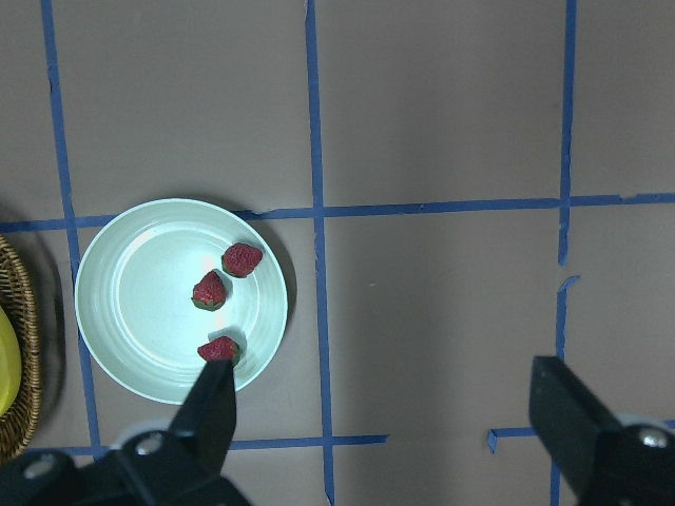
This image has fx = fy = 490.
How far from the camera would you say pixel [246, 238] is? 46.1cm
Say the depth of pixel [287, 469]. 51.1cm
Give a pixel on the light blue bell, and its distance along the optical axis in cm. This photo doesn't show any light blue bell.
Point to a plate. [127, 317]
